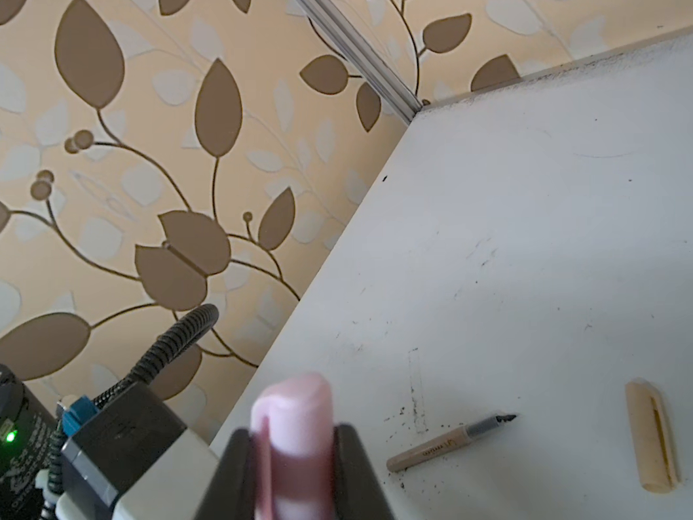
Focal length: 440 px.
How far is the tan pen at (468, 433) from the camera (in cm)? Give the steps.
True size ~ 11.9 cm
Opposite edges: (387, 468), (515, 414)
Size in pixels = sqrt((515 - 387)**2 + (468 - 414)**2) = 139 px
Depth = focal length * true size / size in pixels = 440 * 11.9 / 139 = 37.7 cm
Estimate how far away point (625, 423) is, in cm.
28.1
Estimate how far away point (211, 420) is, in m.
0.742
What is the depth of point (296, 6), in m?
0.800
